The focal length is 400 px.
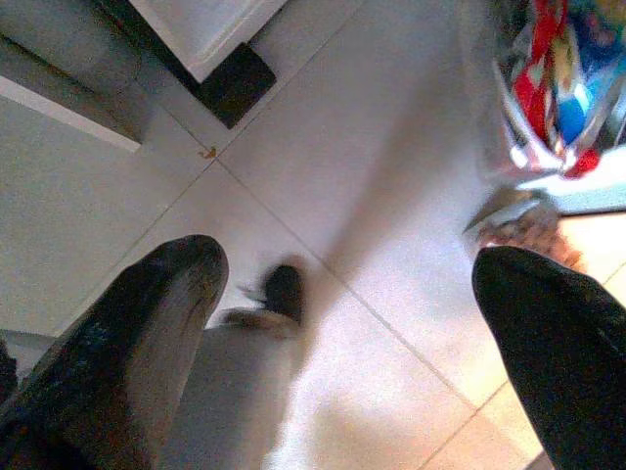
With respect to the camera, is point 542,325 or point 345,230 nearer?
point 542,325

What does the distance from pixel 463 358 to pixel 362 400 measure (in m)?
0.175

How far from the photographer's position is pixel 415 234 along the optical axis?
0.633 metres

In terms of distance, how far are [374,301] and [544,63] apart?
403 millimetres

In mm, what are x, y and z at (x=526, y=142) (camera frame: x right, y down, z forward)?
(216, -89, 398)

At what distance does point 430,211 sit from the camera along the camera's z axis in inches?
24.88

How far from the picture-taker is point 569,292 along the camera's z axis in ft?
0.229

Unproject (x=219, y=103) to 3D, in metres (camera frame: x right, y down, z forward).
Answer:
(-0.147, -0.199, 0.615)

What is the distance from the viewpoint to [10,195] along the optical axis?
65.7cm

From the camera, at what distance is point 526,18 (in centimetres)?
35.2

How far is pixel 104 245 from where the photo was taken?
0.649 m

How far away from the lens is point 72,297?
2.130 feet

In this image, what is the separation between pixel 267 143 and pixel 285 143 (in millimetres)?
29

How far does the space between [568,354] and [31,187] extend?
2.581 ft

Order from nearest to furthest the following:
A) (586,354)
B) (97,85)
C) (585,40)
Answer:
(586,354), (585,40), (97,85)

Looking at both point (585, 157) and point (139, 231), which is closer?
point (585, 157)

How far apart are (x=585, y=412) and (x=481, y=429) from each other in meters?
0.669

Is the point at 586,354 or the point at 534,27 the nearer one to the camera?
the point at 586,354

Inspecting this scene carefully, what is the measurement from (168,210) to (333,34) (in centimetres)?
39.4

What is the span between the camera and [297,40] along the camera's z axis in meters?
0.647

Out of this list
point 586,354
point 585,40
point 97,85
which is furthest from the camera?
point 97,85

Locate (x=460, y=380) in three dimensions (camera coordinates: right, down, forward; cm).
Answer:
(23.5, 24.0, 63.0)

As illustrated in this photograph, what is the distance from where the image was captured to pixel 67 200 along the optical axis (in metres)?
0.653
